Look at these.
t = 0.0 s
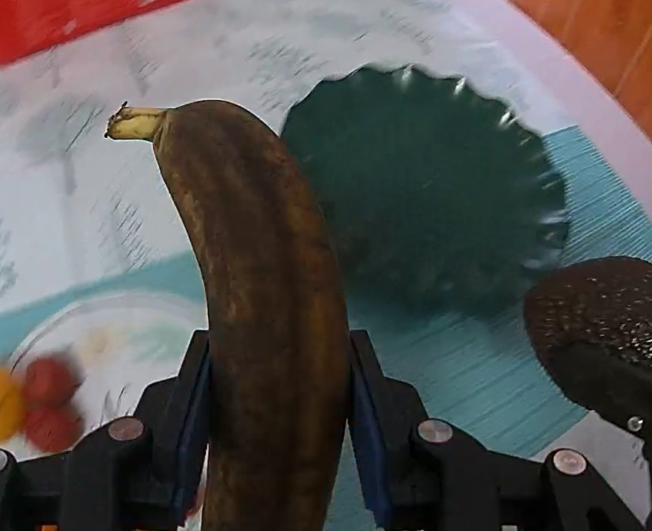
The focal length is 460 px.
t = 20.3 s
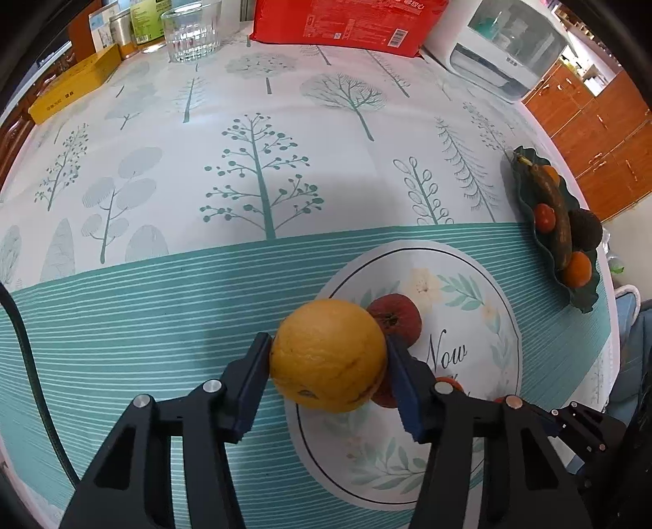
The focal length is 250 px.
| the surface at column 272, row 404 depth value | 0.126 m |
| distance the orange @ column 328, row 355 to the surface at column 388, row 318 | 0.047 m |
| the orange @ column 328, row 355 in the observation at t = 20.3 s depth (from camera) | 0.093 m |
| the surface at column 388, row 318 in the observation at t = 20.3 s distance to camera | 0.127 m |
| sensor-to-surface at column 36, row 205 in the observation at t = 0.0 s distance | 0.311 m |
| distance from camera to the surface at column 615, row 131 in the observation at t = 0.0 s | 0.435 m |
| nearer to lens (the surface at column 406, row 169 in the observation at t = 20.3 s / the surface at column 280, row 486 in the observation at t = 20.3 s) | the surface at column 280, row 486 in the observation at t = 20.3 s |
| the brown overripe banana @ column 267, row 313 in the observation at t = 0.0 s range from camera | 0.098 m |
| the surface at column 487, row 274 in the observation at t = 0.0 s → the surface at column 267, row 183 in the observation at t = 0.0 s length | 0.242 m |
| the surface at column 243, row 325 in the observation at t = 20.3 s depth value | 0.136 m |
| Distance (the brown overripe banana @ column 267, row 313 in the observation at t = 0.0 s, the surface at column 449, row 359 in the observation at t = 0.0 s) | 0.225 m |
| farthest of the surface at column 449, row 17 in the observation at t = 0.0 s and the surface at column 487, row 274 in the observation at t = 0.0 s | the surface at column 449, row 17 in the observation at t = 0.0 s |
